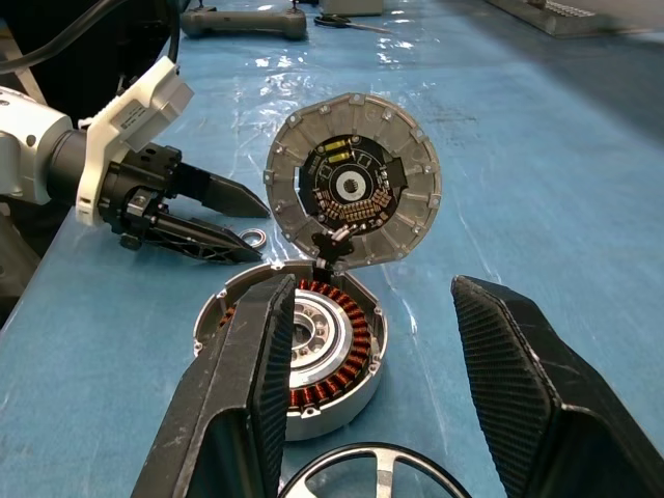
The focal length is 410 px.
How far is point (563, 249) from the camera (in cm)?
29.1
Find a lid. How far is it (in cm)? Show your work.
Location: (354, 182)
Endpoints: (269, 200), (437, 161)
Span in pixels = √((437 − 269)² + (200 − 161)²) = 172 px
Physical span ≈ 9.1 cm
Distance from the camera = focal length × physical span ÷ span in pixels = 410 × 9.1 ÷ 172 = 21.7 cm
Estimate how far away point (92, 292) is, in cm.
25.4
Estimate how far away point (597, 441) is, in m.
0.059
